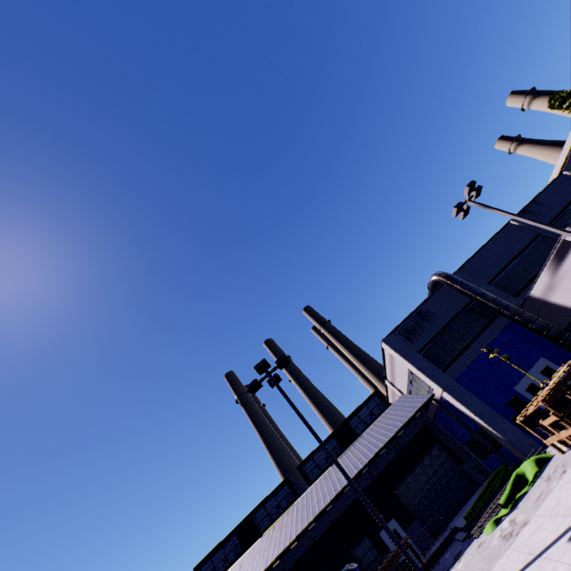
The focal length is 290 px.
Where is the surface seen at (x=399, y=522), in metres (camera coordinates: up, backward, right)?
(-17.16, -20.69, 8.24)

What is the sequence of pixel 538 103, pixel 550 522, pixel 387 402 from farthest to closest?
pixel 538 103 → pixel 387 402 → pixel 550 522

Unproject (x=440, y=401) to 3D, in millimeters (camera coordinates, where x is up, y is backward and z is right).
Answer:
(-8062, -19922, 10801)

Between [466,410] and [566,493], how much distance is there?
987cm

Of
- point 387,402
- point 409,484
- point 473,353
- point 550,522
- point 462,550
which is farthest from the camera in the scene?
point 387,402

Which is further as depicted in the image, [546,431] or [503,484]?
[503,484]

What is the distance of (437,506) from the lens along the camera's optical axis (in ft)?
68.2

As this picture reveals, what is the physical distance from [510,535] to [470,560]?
307 centimetres

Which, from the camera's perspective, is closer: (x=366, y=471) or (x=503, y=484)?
(x=503, y=484)

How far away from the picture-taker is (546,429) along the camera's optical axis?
12.4m

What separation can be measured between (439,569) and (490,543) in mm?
6124

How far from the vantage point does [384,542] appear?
20.3 meters

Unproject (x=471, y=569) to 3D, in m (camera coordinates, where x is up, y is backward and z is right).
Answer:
(-10.88, -10.93, 7.12)

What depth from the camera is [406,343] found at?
21109 mm

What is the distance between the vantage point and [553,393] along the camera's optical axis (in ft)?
35.6

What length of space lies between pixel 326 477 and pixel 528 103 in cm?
6254

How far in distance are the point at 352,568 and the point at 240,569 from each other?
8.91m

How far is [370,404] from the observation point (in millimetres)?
28969

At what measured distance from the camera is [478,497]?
1581 centimetres

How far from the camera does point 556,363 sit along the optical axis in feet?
57.7

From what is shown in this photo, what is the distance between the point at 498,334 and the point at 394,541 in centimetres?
1600

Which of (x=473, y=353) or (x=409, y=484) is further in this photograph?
(x=409, y=484)

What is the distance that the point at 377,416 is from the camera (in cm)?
2800
